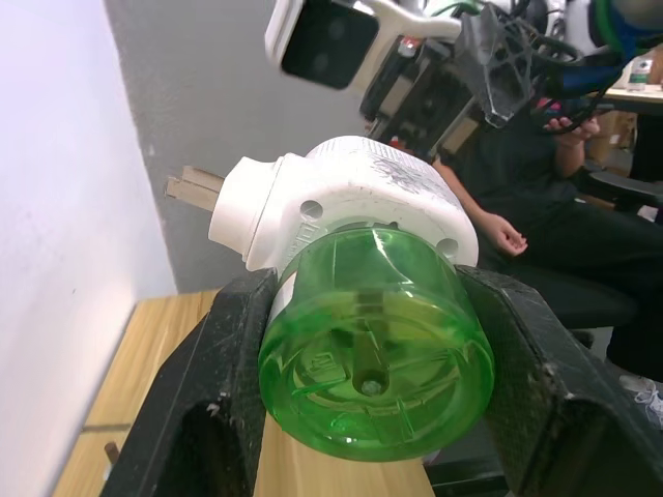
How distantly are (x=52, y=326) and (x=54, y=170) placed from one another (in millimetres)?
153

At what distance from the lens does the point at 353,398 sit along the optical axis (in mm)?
77

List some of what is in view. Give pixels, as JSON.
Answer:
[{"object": "seated person", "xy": [539, 233]}]

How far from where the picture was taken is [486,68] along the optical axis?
12.3 cm

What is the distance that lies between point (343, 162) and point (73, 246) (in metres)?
0.408

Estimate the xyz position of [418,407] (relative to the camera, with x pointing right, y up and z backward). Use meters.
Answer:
(0.016, -0.030, -0.078)

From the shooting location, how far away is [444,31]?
0.666 feet

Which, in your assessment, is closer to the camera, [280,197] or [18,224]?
[280,197]

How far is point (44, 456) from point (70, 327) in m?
0.113

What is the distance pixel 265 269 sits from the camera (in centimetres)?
9.5

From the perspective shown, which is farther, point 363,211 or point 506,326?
point 363,211

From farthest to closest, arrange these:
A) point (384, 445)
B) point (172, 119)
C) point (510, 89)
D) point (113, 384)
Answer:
point (172, 119), point (113, 384), point (510, 89), point (384, 445)

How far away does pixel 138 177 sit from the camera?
643 millimetres

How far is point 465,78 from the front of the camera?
0.436ft

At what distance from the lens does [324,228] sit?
0.096m

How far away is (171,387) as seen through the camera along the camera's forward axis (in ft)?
0.198

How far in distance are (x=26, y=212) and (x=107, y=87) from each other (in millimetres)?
297

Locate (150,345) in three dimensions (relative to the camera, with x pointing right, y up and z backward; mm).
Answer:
(-214, -113, -480)
